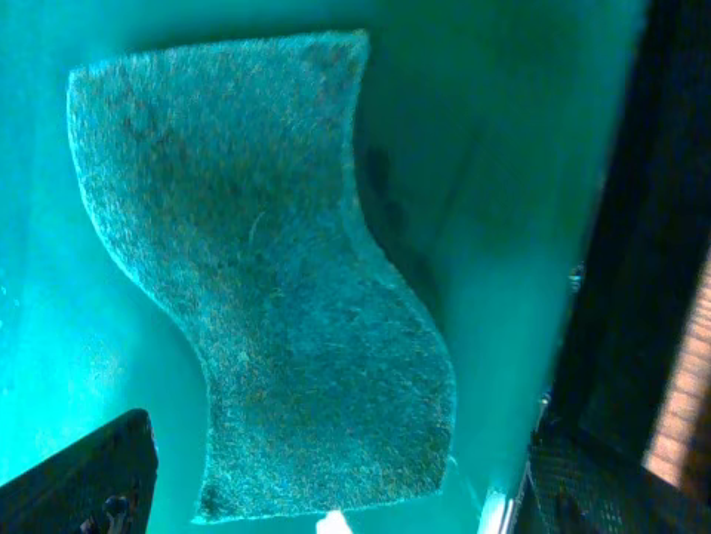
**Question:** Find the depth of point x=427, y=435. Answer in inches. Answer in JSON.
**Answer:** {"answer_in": 4.8}

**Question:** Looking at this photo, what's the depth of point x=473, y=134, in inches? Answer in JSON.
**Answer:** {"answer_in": 5.1}

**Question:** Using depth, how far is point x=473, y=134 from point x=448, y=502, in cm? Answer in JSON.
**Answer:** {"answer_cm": 11.0}

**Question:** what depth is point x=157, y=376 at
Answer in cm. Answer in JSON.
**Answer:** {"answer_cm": 13.7}

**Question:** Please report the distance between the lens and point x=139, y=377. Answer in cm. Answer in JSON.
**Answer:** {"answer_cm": 13.7}

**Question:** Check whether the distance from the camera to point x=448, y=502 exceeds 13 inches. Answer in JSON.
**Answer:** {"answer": false}

